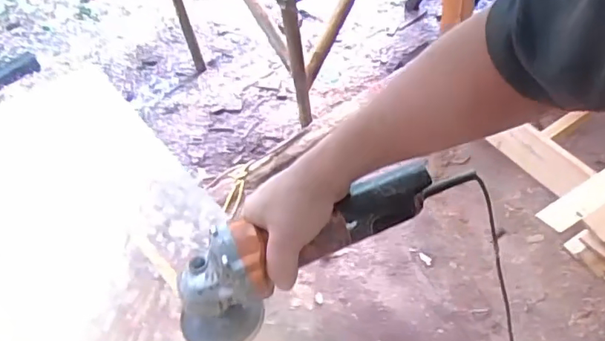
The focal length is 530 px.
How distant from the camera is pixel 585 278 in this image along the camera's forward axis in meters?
1.36

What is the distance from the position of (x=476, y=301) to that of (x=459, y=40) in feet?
3.66

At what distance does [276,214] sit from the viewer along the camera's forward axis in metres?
0.48

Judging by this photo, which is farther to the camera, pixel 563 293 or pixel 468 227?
pixel 468 227

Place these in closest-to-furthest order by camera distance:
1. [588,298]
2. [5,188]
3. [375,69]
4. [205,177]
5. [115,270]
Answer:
[115,270], [5,188], [588,298], [205,177], [375,69]

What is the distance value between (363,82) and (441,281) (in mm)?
1034

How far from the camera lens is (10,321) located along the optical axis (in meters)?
0.78

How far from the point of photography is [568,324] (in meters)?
1.29

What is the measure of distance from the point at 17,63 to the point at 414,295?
6.664 ft

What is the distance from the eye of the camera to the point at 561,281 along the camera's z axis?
4.466 ft

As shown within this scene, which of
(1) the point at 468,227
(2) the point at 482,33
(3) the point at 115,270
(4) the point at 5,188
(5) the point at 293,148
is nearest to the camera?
(2) the point at 482,33

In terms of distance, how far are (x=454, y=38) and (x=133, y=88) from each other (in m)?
2.12

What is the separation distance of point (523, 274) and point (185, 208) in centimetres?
98.8

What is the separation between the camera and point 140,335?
653mm

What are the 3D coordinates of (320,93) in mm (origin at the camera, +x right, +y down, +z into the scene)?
(77, -321, 2217)

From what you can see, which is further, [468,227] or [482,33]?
[468,227]

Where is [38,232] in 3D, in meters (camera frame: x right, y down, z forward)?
(-0.402, 0.096, 0.845)

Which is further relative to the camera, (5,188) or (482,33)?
(5,188)

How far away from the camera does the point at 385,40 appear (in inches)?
93.22

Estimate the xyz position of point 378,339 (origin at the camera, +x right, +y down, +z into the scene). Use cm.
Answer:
(20.0, 44.3, 135.6)

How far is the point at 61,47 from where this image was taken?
2.55 meters

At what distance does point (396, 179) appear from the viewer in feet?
1.74

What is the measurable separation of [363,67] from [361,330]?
1.23 meters
